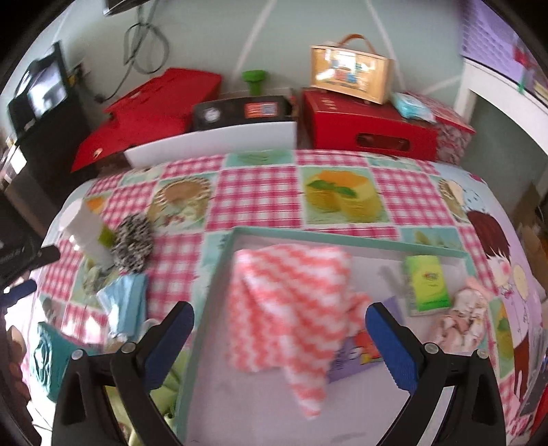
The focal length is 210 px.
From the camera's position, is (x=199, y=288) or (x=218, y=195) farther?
(x=218, y=195)

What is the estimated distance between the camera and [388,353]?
0.248 ft

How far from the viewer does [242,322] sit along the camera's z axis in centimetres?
17.3

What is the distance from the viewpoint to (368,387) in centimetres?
14.3

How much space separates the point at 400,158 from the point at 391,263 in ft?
0.817

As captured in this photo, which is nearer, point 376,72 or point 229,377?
point 229,377

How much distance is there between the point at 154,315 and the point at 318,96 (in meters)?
0.571

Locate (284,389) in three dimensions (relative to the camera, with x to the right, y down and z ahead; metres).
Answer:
(0.006, 0.129, 0.151)

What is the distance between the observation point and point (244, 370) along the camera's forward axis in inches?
6.07

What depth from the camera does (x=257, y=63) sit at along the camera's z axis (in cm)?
46.5

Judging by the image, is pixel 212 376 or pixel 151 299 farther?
pixel 151 299

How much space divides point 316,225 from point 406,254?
0.113 m

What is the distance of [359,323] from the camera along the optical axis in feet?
0.507

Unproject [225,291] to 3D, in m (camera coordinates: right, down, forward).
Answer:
(-0.050, 0.048, 0.196)

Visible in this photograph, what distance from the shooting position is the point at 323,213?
10.38 inches

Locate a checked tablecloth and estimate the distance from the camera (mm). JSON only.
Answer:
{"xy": [257, 192], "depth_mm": 293}

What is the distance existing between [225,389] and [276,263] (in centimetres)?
12.6

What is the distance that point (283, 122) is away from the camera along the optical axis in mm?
356
